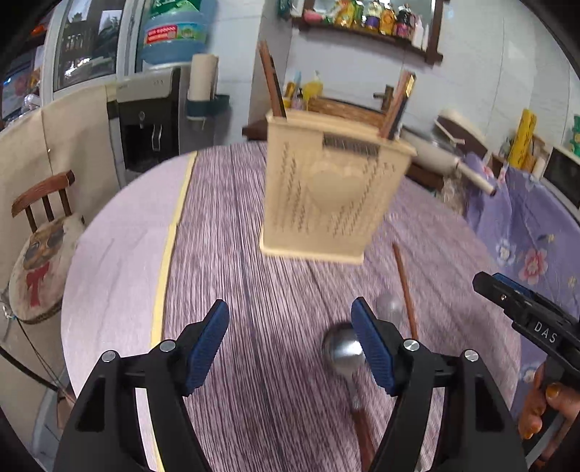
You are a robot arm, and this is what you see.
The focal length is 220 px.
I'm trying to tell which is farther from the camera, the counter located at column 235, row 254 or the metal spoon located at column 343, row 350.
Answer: the counter
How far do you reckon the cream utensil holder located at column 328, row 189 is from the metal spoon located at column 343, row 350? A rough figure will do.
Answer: 145mm
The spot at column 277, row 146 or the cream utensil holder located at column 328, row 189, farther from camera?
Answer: the cream utensil holder located at column 328, row 189
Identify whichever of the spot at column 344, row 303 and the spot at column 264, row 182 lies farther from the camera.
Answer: the spot at column 264, row 182
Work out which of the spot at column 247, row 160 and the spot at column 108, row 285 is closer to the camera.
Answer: the spot at column 108, row 285
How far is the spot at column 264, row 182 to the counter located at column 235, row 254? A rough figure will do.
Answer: 188mm
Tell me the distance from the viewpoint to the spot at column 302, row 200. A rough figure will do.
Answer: 215mm
